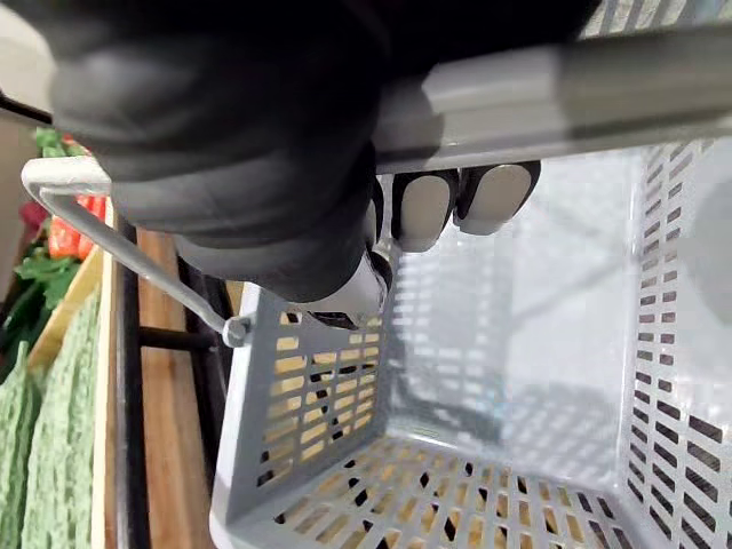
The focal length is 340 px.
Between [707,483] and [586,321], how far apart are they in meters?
0.13

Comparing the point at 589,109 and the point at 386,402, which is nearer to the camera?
the point at 589,109

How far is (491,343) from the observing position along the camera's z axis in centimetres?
30.9

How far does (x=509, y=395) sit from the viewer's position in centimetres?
29.9

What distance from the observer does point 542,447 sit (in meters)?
0.28

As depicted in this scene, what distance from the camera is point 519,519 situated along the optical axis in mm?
229

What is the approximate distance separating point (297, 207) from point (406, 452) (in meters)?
0.30

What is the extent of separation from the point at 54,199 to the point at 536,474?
346 millimetres

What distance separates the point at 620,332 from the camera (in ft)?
0.88

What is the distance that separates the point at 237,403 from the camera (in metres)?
0.21

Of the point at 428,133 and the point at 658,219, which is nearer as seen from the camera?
the point at 428,133

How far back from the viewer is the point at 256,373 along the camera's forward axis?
21.4 centimetres

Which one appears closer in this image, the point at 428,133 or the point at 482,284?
the point at 428,133

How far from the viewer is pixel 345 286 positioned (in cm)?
8.7

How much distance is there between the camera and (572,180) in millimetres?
281

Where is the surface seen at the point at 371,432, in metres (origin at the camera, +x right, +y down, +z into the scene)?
(0.013, 0.135, 0.318)

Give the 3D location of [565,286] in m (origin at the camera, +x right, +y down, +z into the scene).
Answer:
(0.172, 0.000, 0.285)

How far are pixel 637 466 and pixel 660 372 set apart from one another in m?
0.07

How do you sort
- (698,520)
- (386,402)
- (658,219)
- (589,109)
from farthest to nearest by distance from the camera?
(386,402), (658,219), (698,520), (589,109)

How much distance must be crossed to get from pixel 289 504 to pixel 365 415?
104 millimetres

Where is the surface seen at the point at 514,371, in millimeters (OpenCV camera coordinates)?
(137, 73, 300)

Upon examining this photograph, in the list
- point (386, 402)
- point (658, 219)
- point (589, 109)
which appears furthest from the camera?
point (386, 402)

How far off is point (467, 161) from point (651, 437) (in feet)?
0.88
